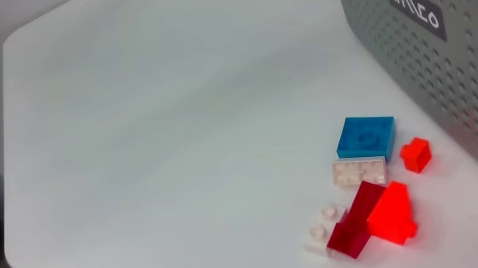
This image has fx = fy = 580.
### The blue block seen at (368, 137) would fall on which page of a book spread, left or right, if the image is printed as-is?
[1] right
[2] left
1

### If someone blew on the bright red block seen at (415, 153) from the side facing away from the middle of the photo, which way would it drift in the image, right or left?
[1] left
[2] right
1

